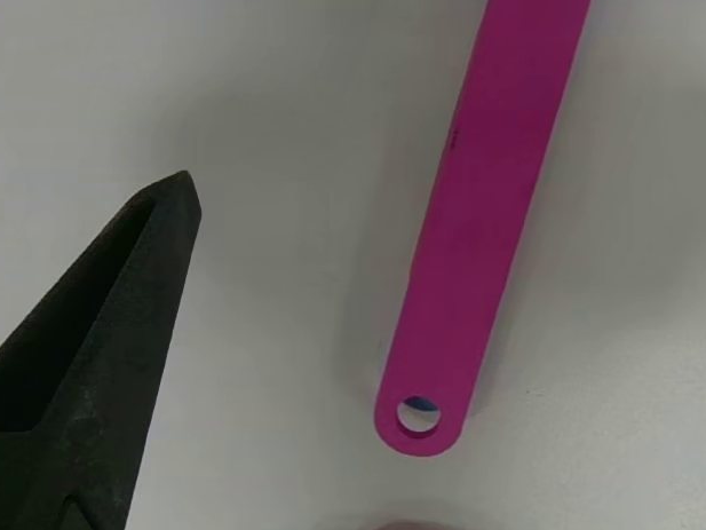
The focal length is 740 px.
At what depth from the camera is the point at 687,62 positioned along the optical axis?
152 millimetres

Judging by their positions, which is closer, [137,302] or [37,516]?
[37,516]

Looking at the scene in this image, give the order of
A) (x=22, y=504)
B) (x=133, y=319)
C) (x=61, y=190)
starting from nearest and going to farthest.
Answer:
(x=22, y=504) → (x=133, y=319) → (x=61, y=190)

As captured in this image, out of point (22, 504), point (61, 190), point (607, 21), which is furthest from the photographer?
point (61, 190)

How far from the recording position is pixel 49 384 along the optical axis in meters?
0.087

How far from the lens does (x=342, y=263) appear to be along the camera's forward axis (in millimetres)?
171

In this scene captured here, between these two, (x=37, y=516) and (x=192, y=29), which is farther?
(x=192, y=29)

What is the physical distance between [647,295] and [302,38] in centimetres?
9.7

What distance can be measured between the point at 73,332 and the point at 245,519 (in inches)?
4.19

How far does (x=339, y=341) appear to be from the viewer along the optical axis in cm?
17.4

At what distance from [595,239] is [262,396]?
8.6cm

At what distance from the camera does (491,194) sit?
5.82 inches

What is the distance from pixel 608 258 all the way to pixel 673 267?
0.049ft

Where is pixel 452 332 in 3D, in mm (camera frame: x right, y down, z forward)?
(21, 14, 154)

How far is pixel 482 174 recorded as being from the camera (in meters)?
0.147

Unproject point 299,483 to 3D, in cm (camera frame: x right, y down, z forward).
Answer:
(-1.2, 5.2, 18.2)

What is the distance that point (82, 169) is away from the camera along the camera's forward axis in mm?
176

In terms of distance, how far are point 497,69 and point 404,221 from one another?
0.041m

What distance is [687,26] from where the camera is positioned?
0.151 m

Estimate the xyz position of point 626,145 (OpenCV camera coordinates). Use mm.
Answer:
(61, -26, 157)

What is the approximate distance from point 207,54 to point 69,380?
0.333 ft

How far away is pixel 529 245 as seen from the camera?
6.45 inches

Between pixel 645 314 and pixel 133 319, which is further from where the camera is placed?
pixel 645 314
